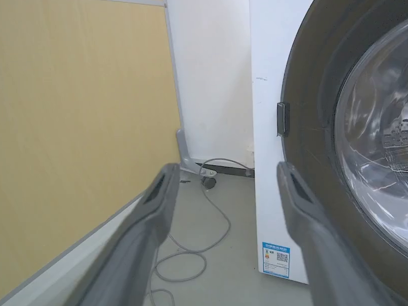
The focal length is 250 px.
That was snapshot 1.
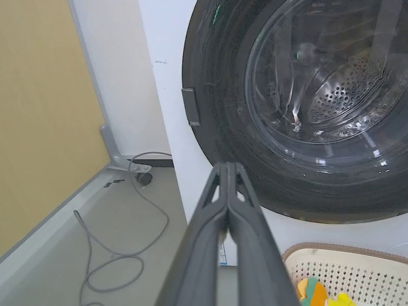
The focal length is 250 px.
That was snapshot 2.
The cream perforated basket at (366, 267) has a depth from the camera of 469mm.
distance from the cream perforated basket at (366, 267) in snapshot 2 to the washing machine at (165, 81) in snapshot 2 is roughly 543mm
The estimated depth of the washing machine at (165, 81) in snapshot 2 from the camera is 428mm.
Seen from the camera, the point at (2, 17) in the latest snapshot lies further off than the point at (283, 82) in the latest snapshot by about 300mm.
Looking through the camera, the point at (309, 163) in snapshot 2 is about 454mm away.
